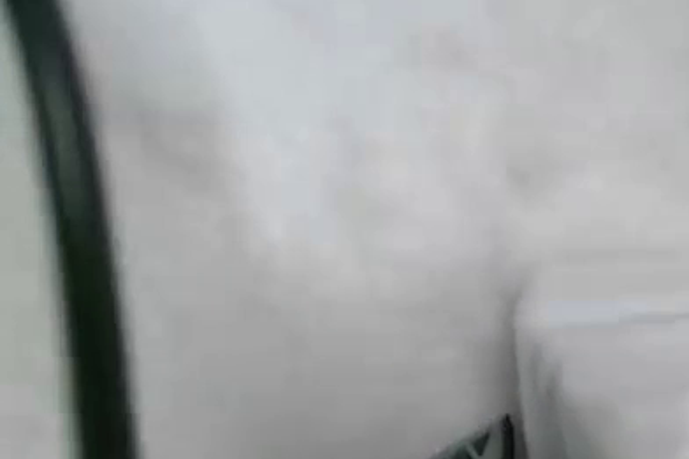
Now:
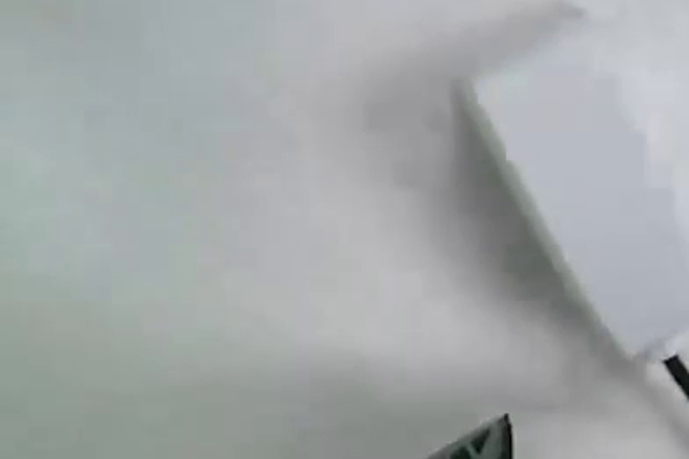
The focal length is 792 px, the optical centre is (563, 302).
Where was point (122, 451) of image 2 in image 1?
out of view
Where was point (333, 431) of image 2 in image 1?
out of view
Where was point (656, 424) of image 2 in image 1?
out of view
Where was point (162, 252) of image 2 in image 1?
out of view
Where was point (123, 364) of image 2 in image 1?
out of view
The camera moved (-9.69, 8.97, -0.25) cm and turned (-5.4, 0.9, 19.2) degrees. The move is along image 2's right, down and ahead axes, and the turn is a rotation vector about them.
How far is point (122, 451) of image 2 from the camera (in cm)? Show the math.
In image 1: out of view, so can't triangulate
Depth ≈ 15.6 cm
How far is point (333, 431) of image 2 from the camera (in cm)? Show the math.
In image 1: out of view, so can't triangulate
Depth ≈ 15.9 cm
